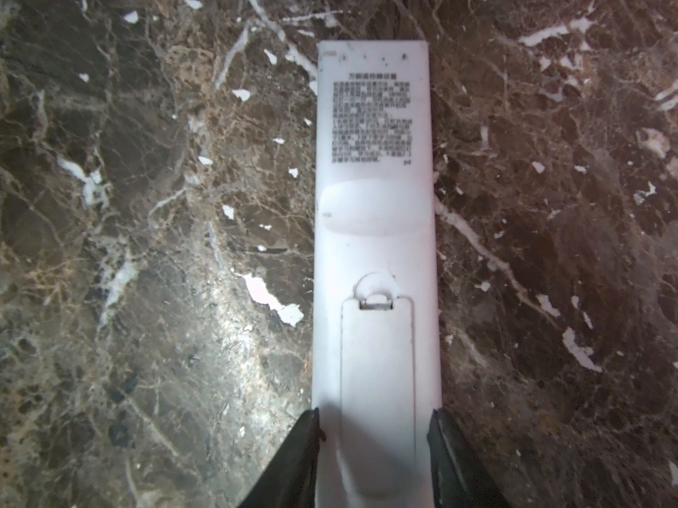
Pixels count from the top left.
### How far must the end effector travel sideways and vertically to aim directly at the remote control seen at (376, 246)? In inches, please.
right 0.1; up 1.7

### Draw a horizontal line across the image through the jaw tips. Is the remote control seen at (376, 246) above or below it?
Above.

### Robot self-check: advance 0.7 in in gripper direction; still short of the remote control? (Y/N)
Y.

